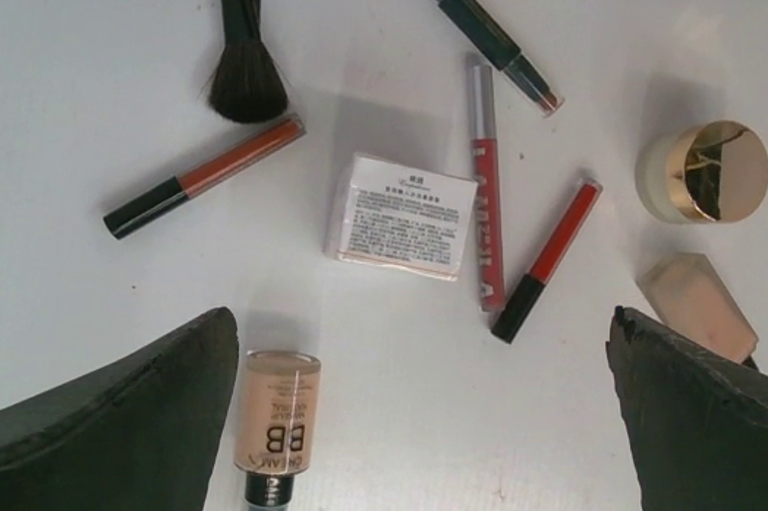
Suppose the gold-lidded jar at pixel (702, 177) leans over sideways onto the beige foundation bottle at pixel (280, 374). Which side of the gold-lidded jar should be propped, right or left, camera's view?

left

Using the usual image convention with the origin at the top-left corner, which has a smaller row index: the gold-lidded jar or the beige foundation bottle at pixel (280, 374)?

the gold-lidded jar

A vertical line starts at the photo's centre and slides sideways. To reach a side edge without ever crossing the gold-lidded jar, which way should it slide, left or right?

left

